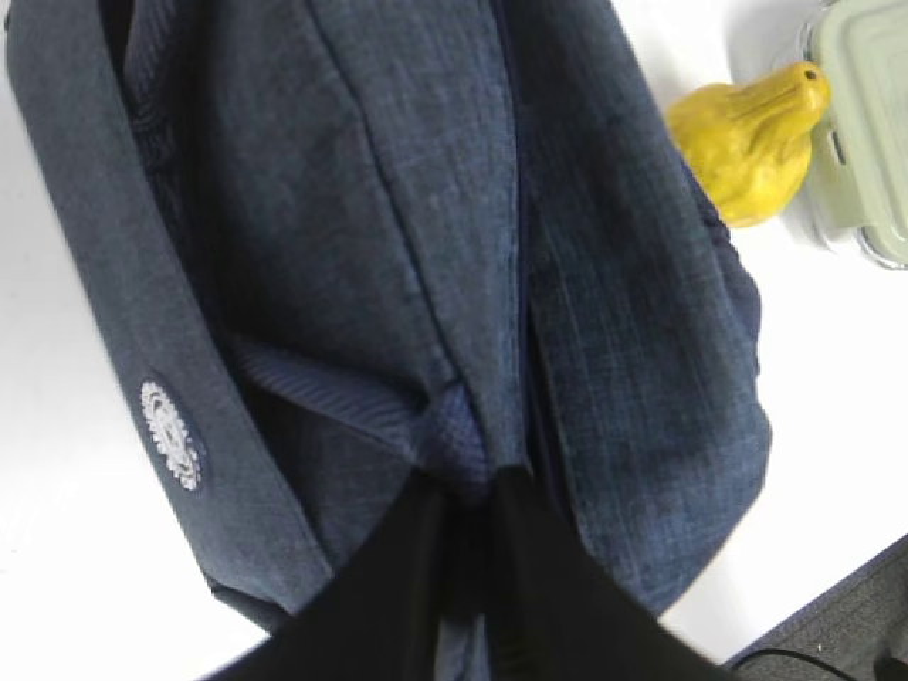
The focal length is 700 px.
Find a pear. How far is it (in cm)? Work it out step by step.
Pixel: (745, 135)
Edges: (734, 84), (799, 189)
Apparent size = sqrt((799 - 734)**2 + (189 - 84)**2) = 123 px
Real size ~ 5.9 cm
Depth = focal length * real size / apparent size = 700 * 5.9 / 123 = 33.6 cm
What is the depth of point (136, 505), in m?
0.26
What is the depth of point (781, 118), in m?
0.31
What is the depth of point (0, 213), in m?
0.26
